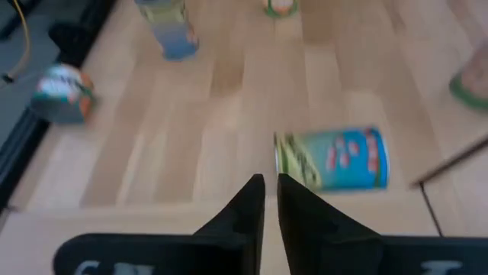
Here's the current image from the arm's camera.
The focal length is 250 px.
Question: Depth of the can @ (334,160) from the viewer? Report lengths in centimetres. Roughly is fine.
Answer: Along the camera's viewing axis, the can @ (334,160) is 22 centimetres out.

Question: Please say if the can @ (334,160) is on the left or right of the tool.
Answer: The lateral correction needed for the can @ (334,160) is to the right.

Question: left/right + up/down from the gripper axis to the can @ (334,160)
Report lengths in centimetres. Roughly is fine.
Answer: The sideways and vertical offset from the gripper's axis to the can @ (334,160) is 7 centimetres right and 4 centimetres down.

